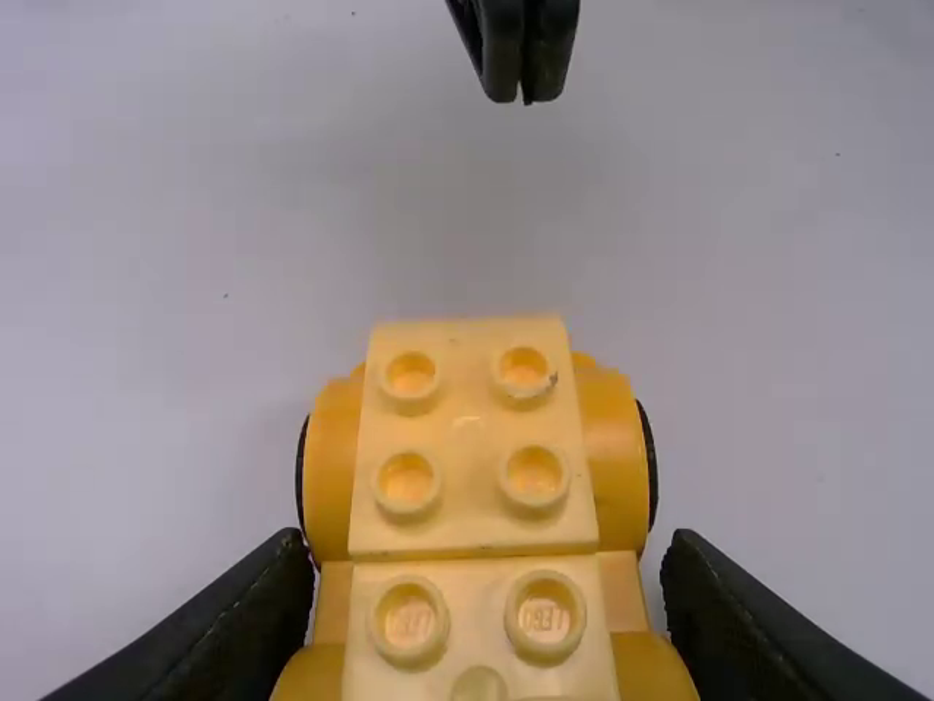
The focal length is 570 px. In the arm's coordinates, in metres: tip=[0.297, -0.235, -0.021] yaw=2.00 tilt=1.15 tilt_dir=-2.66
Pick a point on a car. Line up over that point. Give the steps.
Car: pixel (475, 440)
Where the gripper would land: (482, 562)
Gap right in the picture ~ 0.002 m
Gap up in the picture ~ 0.010 m
Picture right, in the arm's axes = (cos(yaw), sin(yaw)) = (cos(2.00), sin(2.00)) = (-0.416, 0.909)
Picture up, in the arm's axes = (-sin(yaw), cos(yaw)) = (-0.909, -0.416)
Move = gap right * picture right + gap up * picture up = 0.002 * (-0.416, 0.909) + 0.010 * (-0.909, -0.416) = (-0.010, -0.002) m
Goal = tip + move = (0.297, -0.235) + (-0.010, -0.002) = (0.287, -0.237) m
Distance to move = sqrt((-0.010)**2 + (-0.002)**2) = 0.010 m
Lined up already (within 0.02 m)? 0.010 < 0.02, so yes
